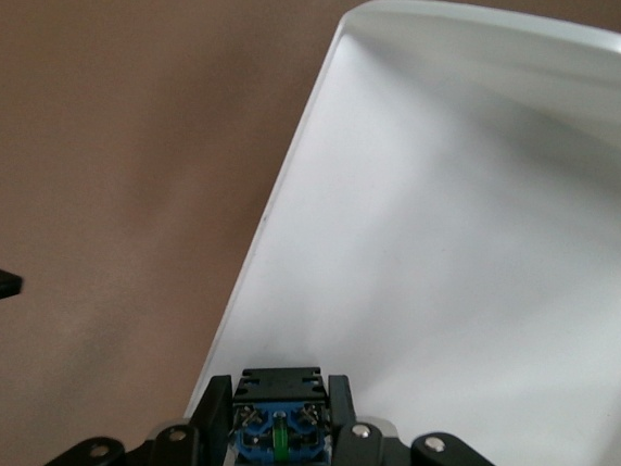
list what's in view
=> white plastic bin or tray, brown surface, black gripper with blue and green parts, black piece at left edge
Next: pixel x=554, y=420 or the point at x=279, y=423, which is closer to the camera?
=> The point at x=279, y=423 is the nearer one.
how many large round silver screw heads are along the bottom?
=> four
Distance, the point at x=279, y=423 to pixel x=375, y=253 (cm)? No need to be exact.
=> Roughly 7 cm.
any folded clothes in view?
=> No, there are no folded clothes in view.
